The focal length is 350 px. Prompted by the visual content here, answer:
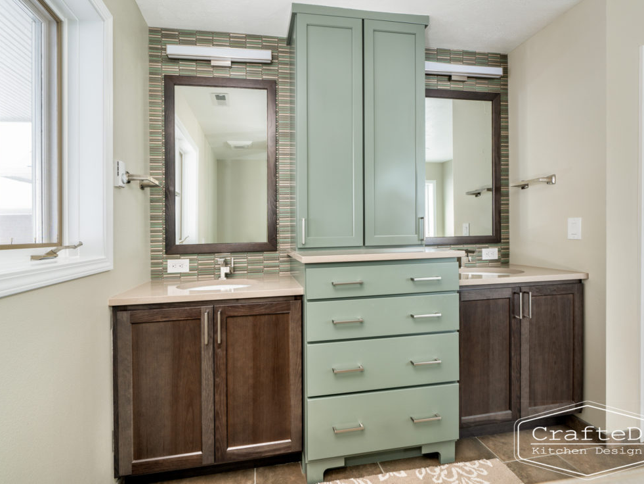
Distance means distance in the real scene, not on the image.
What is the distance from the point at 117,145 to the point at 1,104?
1.84 ft

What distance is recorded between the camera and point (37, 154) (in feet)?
4.32

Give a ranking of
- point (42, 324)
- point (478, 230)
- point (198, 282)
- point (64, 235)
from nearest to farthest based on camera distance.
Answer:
1. point (42, 324)
2. point (64, 235)
3. point (198, 282)
4. point (478, 230)

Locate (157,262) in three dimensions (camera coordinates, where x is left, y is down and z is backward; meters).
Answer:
(1.03, 0.13, -2.21)

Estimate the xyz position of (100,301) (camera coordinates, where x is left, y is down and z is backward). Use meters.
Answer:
(0.93, 0.25, -1.48)

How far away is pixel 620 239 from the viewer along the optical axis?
1899mm

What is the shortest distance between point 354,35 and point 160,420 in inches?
90.1

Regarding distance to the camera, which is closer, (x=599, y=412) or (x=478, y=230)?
(x=599, y=412)

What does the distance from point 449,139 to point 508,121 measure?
21.1 inches

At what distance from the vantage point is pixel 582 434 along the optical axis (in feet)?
6.61

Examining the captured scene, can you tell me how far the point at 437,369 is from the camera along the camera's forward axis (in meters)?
1.76

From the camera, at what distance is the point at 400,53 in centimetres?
213

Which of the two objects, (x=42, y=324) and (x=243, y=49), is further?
(x=243, y=49)

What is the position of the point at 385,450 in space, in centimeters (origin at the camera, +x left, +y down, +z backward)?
(-32, 105, -176)

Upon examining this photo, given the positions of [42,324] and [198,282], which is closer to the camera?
[42,324]

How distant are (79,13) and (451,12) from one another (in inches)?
76.4

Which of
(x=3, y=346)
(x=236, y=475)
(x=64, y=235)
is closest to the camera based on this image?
(x=3, y=346)

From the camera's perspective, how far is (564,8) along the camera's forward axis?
2079 mm

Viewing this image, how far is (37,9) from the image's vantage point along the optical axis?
1332 millimetres

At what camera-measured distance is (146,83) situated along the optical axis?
84.3 inches

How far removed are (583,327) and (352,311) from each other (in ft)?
4.81

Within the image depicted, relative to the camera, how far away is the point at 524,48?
8.07 ft

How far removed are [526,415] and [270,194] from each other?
2035 millimetres
